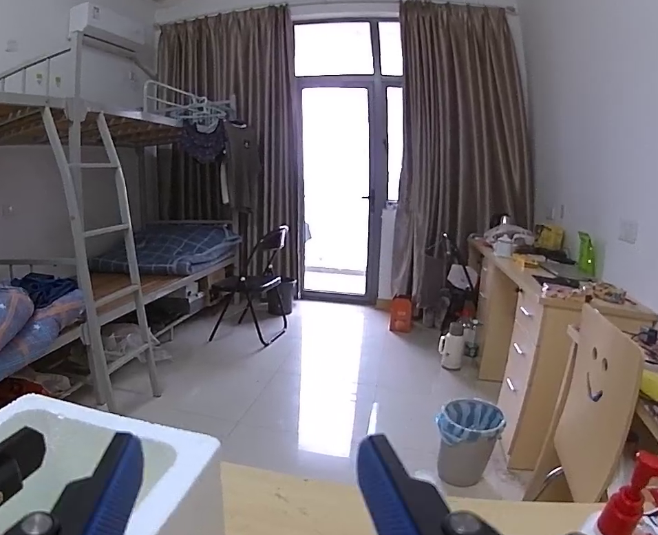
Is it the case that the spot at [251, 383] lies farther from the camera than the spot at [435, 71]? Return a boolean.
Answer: False
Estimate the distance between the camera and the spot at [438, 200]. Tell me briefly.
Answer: Estimated at 332 cm.
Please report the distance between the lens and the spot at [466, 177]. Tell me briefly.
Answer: 326 cm from the camera.
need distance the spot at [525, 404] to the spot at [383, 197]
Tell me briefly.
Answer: roughly 243 cm
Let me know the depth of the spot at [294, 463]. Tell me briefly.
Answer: Somewhere near 154 cm.
